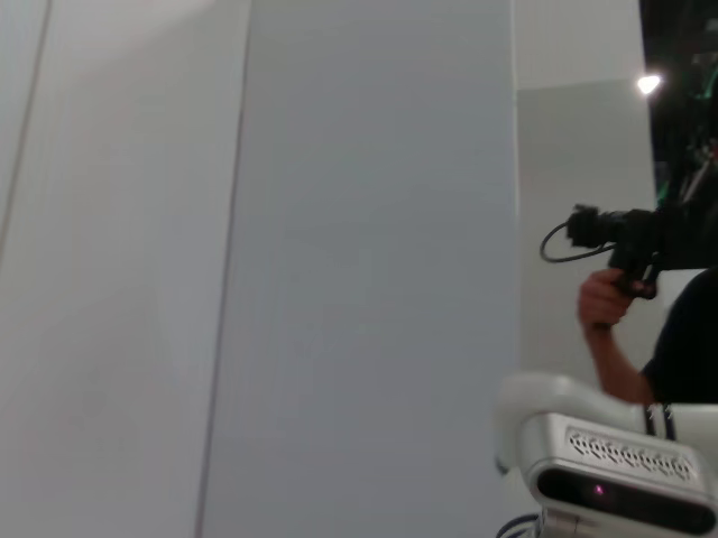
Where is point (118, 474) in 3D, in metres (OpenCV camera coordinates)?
(-0.225, 0.197, 0.667)

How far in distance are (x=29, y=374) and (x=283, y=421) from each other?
1.065ft

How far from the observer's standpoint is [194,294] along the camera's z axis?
812 millimetres

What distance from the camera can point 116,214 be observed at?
2.258 ft

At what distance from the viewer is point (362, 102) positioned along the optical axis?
2.976ft

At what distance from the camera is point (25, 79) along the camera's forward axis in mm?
585

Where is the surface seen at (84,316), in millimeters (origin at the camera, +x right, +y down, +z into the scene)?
(-246, 41, 634)

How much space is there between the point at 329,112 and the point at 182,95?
0.20 metres

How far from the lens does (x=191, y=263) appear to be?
0.81 metres

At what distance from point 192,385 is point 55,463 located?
0.22 metres

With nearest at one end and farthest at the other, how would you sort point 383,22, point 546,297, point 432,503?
point 432,503 < point 383,22 < point 546,297

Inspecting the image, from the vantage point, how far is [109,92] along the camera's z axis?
0.69m

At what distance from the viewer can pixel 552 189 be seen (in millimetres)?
1693

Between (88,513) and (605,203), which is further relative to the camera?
(605,203)

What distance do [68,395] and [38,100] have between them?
25.9 centimetres

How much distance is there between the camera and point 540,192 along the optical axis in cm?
169.8

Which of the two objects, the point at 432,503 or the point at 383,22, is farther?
the point at 383,22

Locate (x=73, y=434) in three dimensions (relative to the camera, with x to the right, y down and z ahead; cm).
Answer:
(-24.6, 14.4, 61.1)

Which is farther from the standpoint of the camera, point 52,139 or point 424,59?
point 424,59

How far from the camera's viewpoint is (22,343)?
1.842 ft

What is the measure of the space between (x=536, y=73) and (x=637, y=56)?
24.5 cm

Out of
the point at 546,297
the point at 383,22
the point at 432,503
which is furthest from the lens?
the point at 546,297

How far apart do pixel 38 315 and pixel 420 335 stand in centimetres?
41.4
